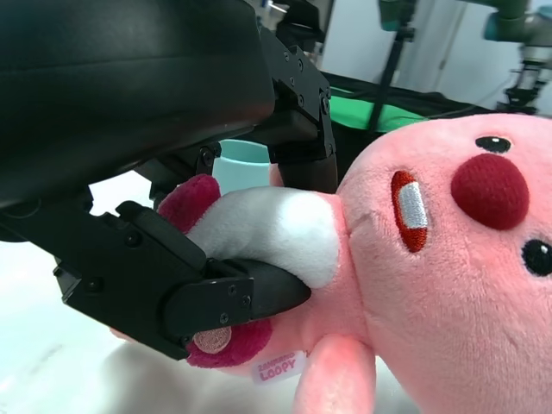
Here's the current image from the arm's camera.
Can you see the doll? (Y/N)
Y
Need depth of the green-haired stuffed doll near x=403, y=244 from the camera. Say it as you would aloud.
not found
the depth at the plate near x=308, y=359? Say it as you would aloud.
not in frame
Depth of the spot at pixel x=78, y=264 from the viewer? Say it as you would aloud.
seventy-five millimetres
